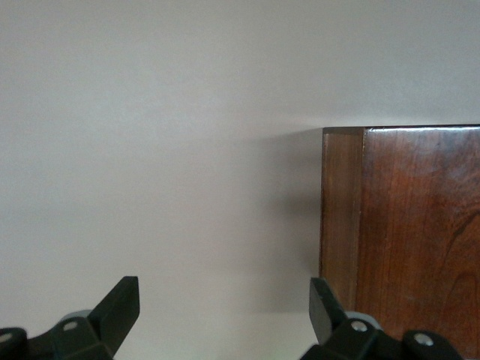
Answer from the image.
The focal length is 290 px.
Q: sideways move needed to align with the wooden box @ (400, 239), in cm? Roughly is fine. Number only. Positive means left.
A: -23
Q: How far does the TCP still need to travel forward to reach the level of the wooden box, in cm? Roughly is fine. Number only.
A: 23
